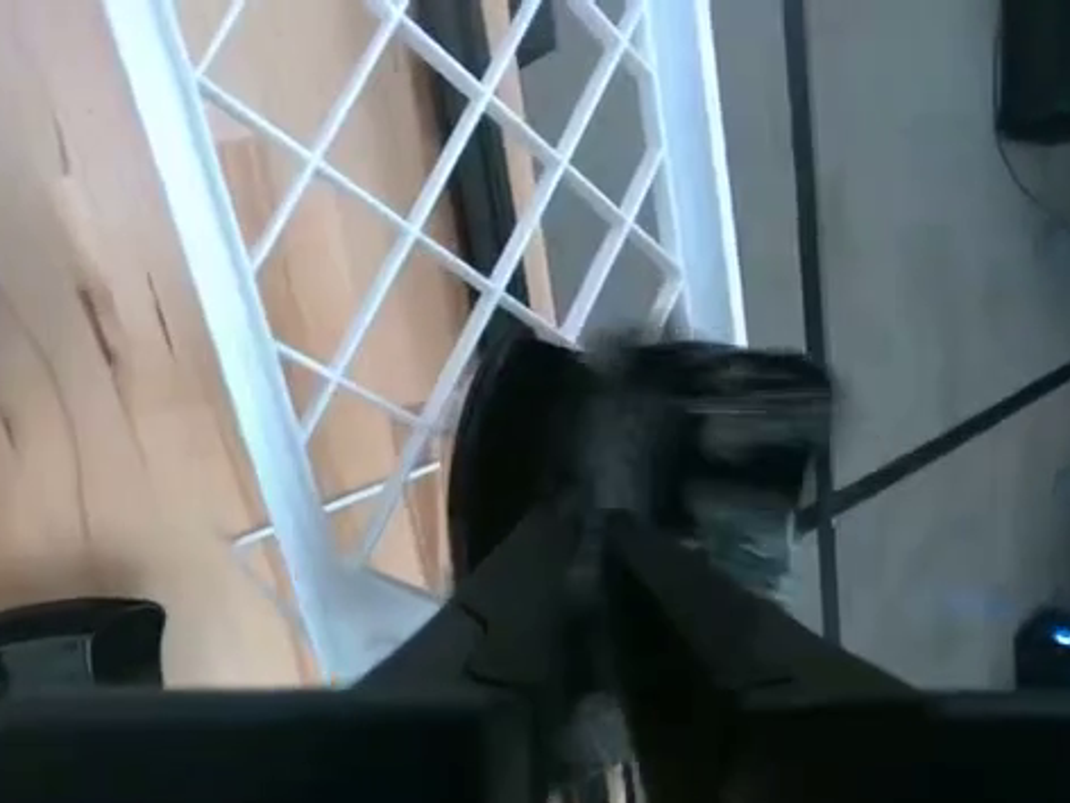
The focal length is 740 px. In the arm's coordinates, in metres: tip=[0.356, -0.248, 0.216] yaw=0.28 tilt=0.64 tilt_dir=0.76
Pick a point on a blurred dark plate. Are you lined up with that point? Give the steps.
Blurred dark plate: at (660, 443)
Going straight down, the gripper lands at: (239, 420)
Gap right in the picture ≈ 0.008 m
Gap up in the picture ≈ 0.014 m (measured parallel to the ground, though from here the point appears below the landing spot)
Picture right, in the arm's axes = (cos(yaw), sin(yaw)) = (cos(0.28), sin(0.28)) = (0.961, 0.276)
Picture up, in the arm's axes = (-sin(yaw), cos(yaw)) = (-0.276, 0.961)
Move = gap right * picture right + gap up * picture up = 0.008 * (0.961, 0.276) + 0.014 * (-0.276, 0.961) = (0.004, 0.016) m
Target = tip + move = (0.356, -0.248) + (0.004, 0.016) = (0.360, -0.232) m
Distance to move = sqrt(0.004^2 + 0.016^2) = 0.016 m
Lined up (within 0.02 m)? 0.016 < 0.02, so yes
